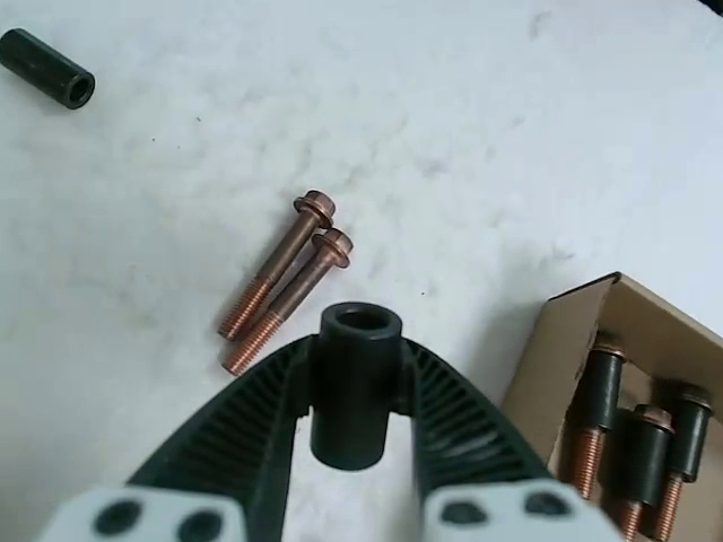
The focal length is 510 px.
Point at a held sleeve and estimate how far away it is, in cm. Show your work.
Position in the image: (360, 390)
Edge pixels: (356, 303), (356, 470)
Apparent size = 470 − 303 = 167 px
Actual size ≈ 4.2 cm
Depth = focal length × actual size / apparent size = 510 × 4.2 / 167 = 12.8 cm
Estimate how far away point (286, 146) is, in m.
0.24
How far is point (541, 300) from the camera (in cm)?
25.8
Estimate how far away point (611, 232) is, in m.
0.28
